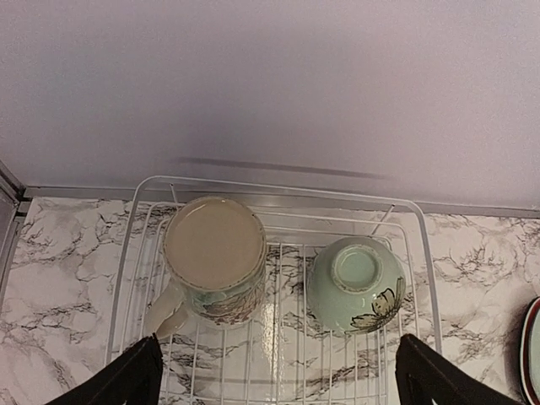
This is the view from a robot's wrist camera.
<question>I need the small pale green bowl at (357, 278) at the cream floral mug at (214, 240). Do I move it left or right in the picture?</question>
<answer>Left.</answer>
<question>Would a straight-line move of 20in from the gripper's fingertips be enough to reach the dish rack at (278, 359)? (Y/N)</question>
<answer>Y.</answer>
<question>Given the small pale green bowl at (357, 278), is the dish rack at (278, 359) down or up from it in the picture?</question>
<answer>Down.</answer>
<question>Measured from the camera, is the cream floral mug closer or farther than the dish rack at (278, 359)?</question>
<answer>Closer.</answer>
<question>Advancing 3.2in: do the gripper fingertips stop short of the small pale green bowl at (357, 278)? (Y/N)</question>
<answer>Y.</answer>
